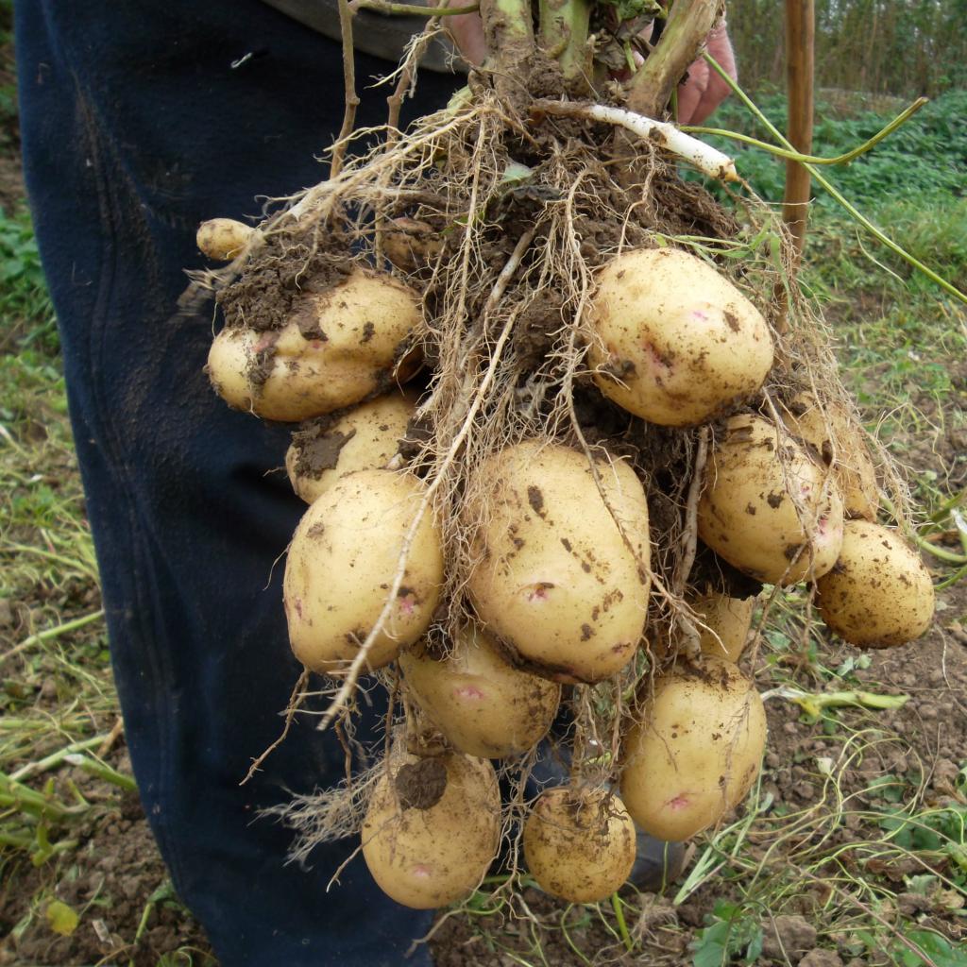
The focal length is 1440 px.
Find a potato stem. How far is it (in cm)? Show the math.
Pixel: (652, 133)
Opposite edges: (535, 101), (737, 174)
Span in pixels = √((737 - 535)² + (174 - 101)²) = 215 px
True span ≈ 9.2 cm
Distance = focal length · true span / span in pixels = 1440 · 9.2 / 215 = 61.6 cm
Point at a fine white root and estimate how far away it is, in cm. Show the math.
Pixel: (412, 534)
Opposite edges: (322, 731), (514, 313)
Span in pixels = √((514 - 322)² + (731 - 313)²) = 460 px
True span ≈ 17.9 cm
Distance = focal length · true span / span in pixels = 1440 · 17.9 / 460 = 56.0 cm
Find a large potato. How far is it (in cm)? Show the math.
Pixel: (562, 560)
Opposite edges: (533, 440), (587, 680)
Span in pixels = √((587 - 533)² + (680 - 440)²) = 246 px
True span ≈ 9.7 cm
Distance = focal length · true span / span in pixels = 1440 · 9.7 / 246 = 56.8 cm
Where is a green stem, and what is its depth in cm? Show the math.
Pixel: (813, 158)
Opposite edges: (684, 130), (927, 102)
Span in pixels = √((927 - 684)² + (130 - 102)²) = 245 px
True span ≈ 10.4 cm
Distance = focal length · true span / span in pixels = 1440 · 10.4 / 245 = 61.1 cm
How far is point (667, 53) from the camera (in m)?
0.640
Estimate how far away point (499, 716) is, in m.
0.604
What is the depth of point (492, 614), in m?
0.573
